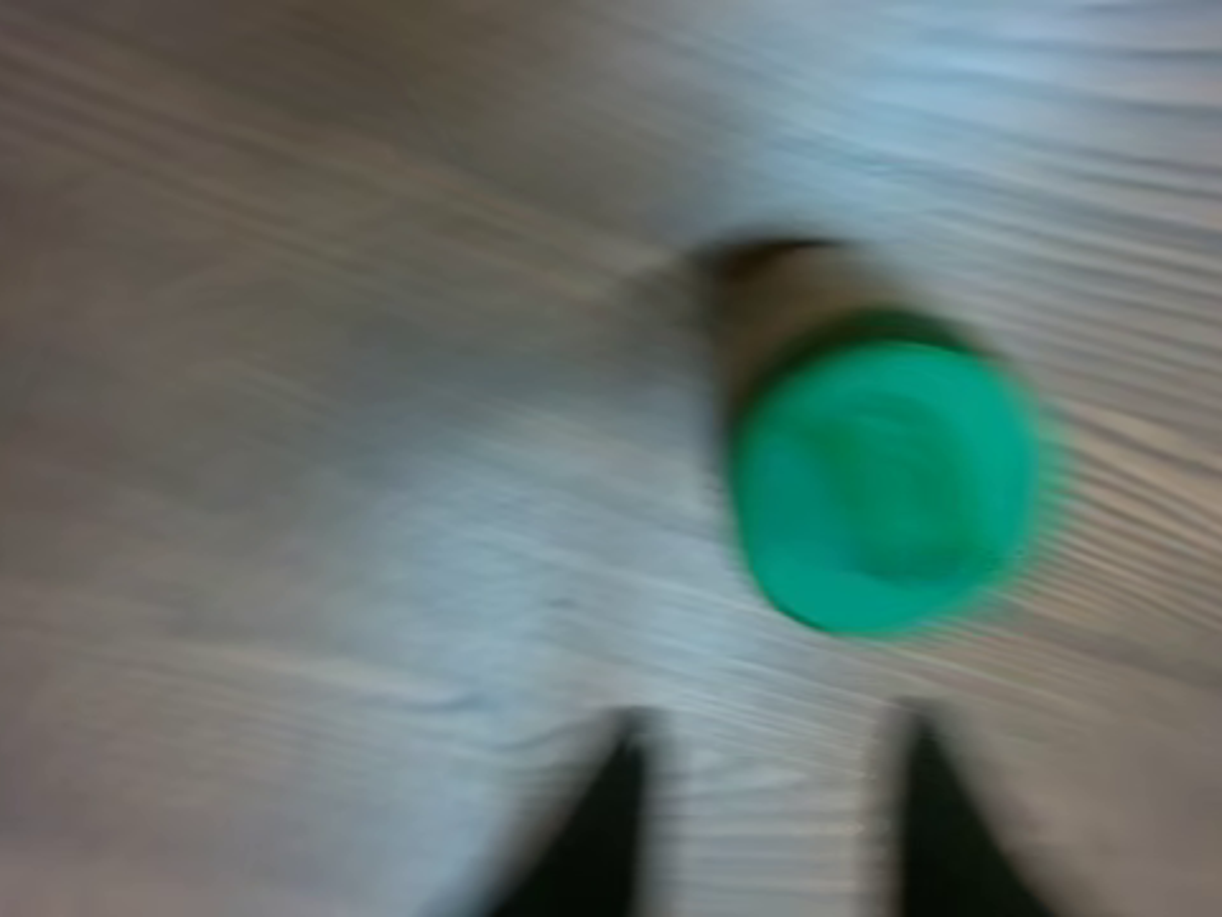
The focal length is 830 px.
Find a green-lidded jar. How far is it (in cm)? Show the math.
Location: (892, 454)
Edges: (729, 448), (1040, 414)
Size in pixels = √((1040 - 729)² + (448 - 414)²) = 313 px
Real size ≈ 5.6 cm
Distance = focal length · real size / size in pixels = 830 · 5.6 / 313 = 14.8 cm
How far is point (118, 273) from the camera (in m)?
0.213
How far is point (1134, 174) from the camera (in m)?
0.212
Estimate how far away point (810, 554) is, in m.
0.159
